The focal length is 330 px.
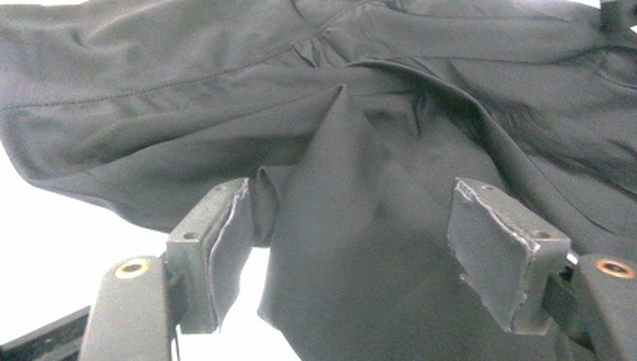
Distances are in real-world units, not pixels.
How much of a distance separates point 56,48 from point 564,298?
0.29 meters

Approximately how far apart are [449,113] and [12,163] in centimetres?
25.4

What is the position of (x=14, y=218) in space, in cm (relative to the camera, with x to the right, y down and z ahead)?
(-14.3, 1.8, 15.2)

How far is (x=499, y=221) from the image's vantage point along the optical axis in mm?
78

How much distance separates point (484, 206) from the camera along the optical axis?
85 millimetres

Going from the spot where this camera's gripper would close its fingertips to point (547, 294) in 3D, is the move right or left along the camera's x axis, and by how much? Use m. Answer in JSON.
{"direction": "right", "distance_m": 0.039}

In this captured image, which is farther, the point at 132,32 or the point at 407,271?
the point at 132,32

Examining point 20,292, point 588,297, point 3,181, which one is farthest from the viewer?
point 3,181

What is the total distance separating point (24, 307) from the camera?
0.437 ft

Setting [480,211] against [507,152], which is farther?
[507,152]

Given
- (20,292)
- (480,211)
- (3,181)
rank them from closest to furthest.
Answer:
(480,211) → (20,292) → (3,181)

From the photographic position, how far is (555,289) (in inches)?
2.62

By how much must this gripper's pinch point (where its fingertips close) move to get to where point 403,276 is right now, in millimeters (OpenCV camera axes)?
(31, 39, 44)

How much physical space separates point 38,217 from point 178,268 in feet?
0.43

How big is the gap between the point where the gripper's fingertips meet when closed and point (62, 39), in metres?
0.23

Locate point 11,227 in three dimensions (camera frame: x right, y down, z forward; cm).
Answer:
(-14.2, 2.2, 14.9)

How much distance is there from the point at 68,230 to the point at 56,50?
0.451ft

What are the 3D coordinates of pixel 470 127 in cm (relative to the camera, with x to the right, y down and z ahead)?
(10.1, -3.6, 21.5)

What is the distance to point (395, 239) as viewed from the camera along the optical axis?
0.544 ft

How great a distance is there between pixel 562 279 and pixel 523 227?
12 mm

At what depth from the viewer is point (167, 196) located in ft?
0.56

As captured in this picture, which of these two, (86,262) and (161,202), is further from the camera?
(161,202)

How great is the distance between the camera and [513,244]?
0.07 metres

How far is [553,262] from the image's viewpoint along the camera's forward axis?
0.07 m

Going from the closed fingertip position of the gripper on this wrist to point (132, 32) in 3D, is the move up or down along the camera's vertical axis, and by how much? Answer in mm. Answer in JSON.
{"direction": "up", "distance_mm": 110}

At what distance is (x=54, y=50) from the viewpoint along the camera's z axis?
0.21m
